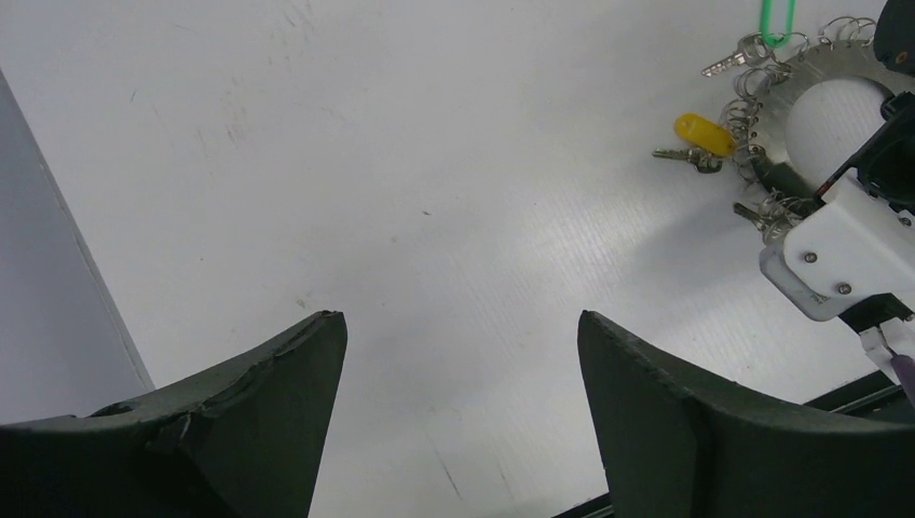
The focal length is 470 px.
the yellow-tagged key at 697,130 approach-axis distance ahead of gripper = 0.23 m
the yellow-tagged key at 697,130 horizontal side vs hand = Right
